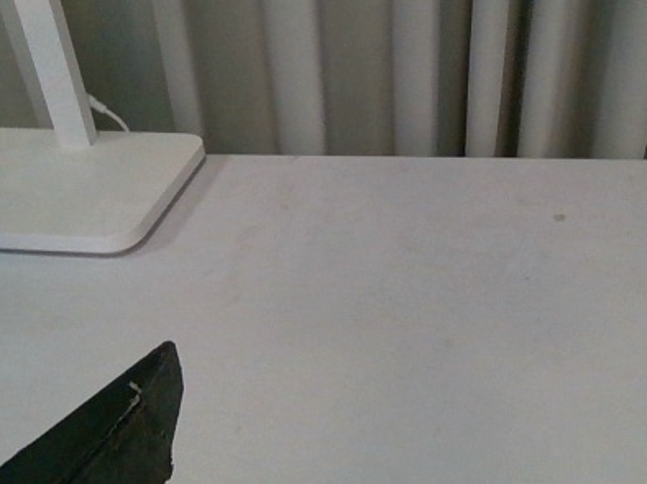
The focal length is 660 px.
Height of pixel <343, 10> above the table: 10.5 cm
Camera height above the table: 24.2 cm
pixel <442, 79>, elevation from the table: 5.0 cm
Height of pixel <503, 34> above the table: 9.4 cm
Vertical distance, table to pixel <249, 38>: 8.1 cm
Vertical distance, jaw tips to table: 17.0 cm
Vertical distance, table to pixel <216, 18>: 9.8 cm
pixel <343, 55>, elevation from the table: 6.6 cm
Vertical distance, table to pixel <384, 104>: 2.3 cm
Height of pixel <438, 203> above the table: 0.0 cm
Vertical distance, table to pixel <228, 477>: 0.0 cm
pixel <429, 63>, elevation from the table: 6.8 cm
